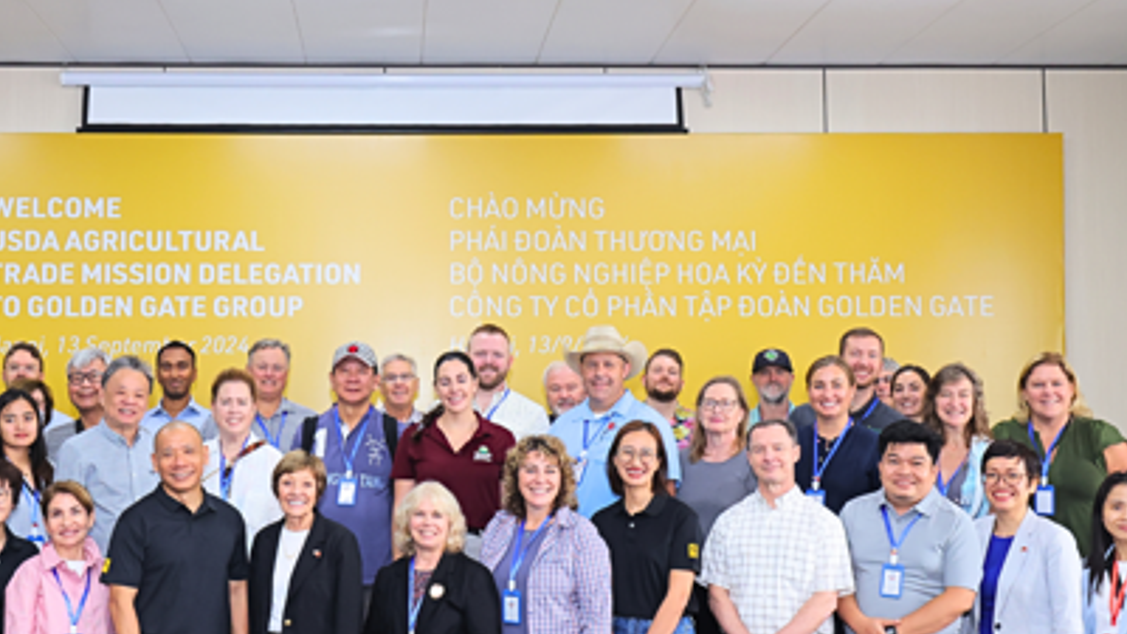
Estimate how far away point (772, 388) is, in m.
5.688
